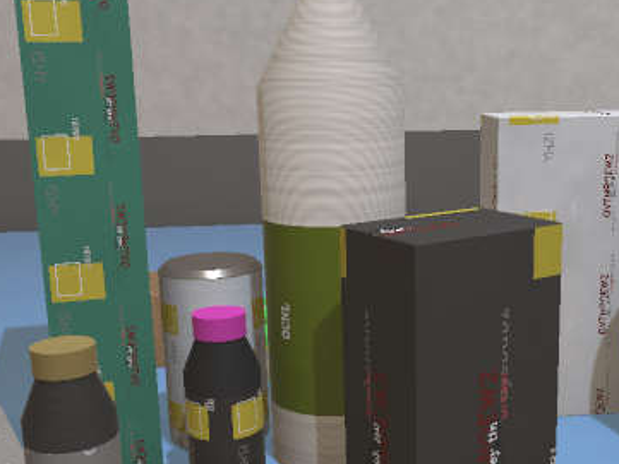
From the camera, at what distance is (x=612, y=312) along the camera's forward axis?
615 millimetres

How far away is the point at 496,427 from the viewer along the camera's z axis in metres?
0.474

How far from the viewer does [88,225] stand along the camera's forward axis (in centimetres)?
52.1

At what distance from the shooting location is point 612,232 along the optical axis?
60.5cm

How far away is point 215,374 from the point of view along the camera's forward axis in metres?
0.510

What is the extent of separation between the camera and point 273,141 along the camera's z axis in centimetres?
53.1

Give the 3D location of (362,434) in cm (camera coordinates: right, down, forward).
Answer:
(2.9, 11.0, 49.4)

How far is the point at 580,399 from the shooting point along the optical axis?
2.051 feet

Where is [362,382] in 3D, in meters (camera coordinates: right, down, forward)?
(0.029, 0.081, 0.488)

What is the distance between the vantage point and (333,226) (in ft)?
1.716

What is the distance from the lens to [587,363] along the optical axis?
0.621 meters
